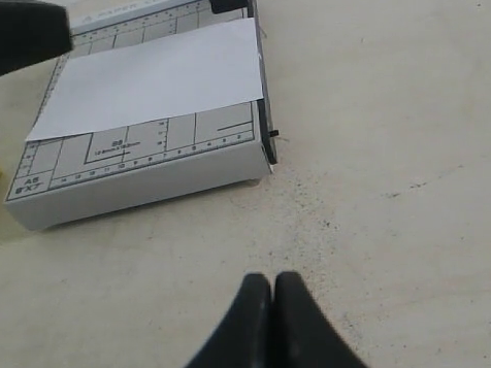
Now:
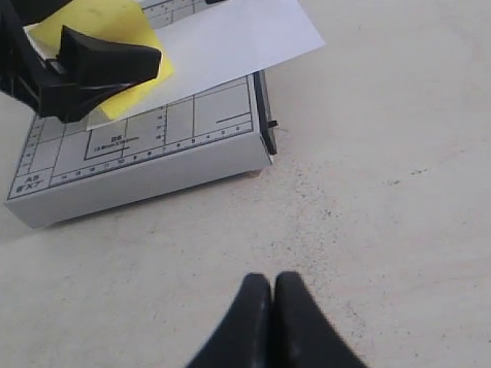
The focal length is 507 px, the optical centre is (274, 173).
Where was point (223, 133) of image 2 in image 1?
[224, 141]
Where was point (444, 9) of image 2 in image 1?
[445, 25]
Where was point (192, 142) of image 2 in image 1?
[193, 149]
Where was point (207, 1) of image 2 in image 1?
[214, 11]
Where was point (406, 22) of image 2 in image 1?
[408, 36]
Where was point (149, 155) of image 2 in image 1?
[149, 160]
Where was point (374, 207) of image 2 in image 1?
[373, 219]
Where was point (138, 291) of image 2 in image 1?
[135, 296]
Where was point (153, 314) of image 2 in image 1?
[148, 320]
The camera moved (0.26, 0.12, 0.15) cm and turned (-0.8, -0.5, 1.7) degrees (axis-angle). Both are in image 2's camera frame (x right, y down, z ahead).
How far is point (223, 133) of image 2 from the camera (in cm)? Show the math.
Same point in image 1: (224, 141)
Lens distortion: small
With the camera's turn undone = (224, 141) rotated by (0.8, 0.5, -1.7) degrees = (227, 135)
Shift in x = 227 - 223 = 4 px, too small to triangulate
Depth ~ 32.2 cm
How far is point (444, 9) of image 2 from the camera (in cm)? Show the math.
Same point in image 1: (445, 25)
Lens distortion: small
With the camera's turn undone = (445, 25) rotated by (0.8, 0.5, -1.7) degrees = (446, 12)
Shift in y = 12 - 9 = 3 px, too small to triangulate
Depth ~ 40.2 cm
